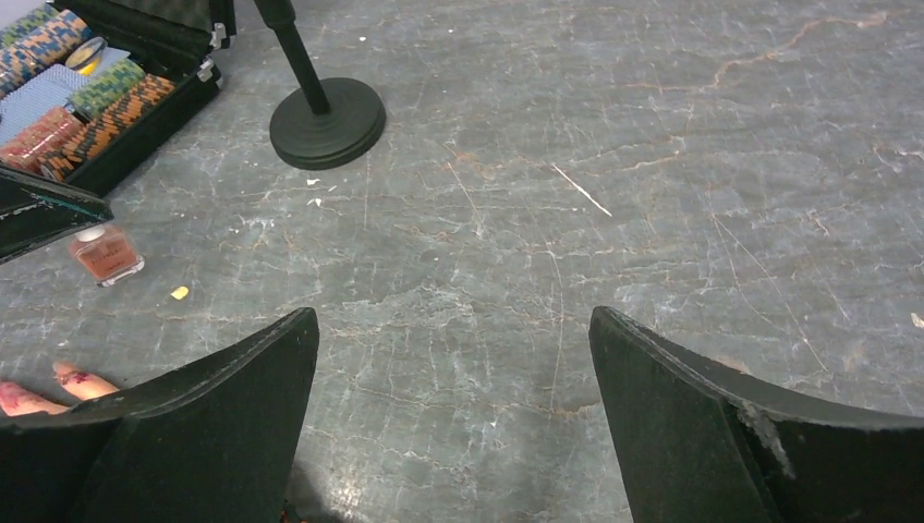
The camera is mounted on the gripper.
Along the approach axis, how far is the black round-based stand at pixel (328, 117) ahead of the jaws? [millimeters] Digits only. 293
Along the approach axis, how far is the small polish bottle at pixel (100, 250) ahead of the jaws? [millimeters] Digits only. 128
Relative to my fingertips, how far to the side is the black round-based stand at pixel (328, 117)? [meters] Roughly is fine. left: 0.12
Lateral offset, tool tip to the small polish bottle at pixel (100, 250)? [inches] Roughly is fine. left: 10
